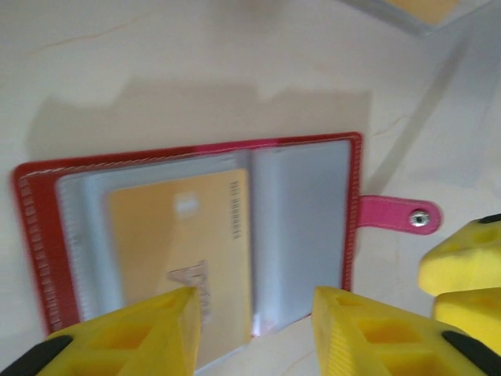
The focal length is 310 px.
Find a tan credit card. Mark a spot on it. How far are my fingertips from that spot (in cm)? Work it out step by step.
Where the fingertips would meet: at (256, 302), depth ~ 9.4 cm
Tan credit card: at (180, 230), depth ~ 11.7 cm
Forward = object depth - fingertip depth = 11.7 - 9.4 = 2.3 cm
Right of the fingertips ~ -2.8 cm
Down from the fingertips ~ -1.8 cm
Total distance = sqrt(forward**2 + right**2 + down**2) = sqrt(2.3**2 + (-2.8)**2 + (-1.8)**2) = 4.0 cm
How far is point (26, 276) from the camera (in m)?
0.099
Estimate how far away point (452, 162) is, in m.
0.263
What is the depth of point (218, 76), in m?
0.123
